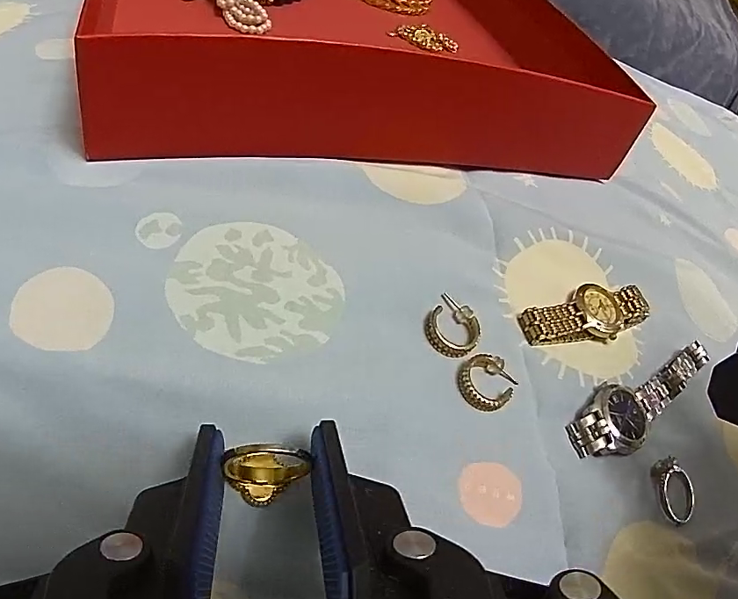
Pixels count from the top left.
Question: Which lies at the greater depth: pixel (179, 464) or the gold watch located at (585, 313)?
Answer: the gold watch located at (585, 313)

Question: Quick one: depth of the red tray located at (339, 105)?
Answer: 17.9cm

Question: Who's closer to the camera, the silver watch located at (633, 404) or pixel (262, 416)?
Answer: pixel (262, 416)

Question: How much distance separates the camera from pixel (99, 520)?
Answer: 10.3cm

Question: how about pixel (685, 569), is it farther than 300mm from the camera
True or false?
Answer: false

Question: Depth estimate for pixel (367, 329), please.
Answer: 15.8cm

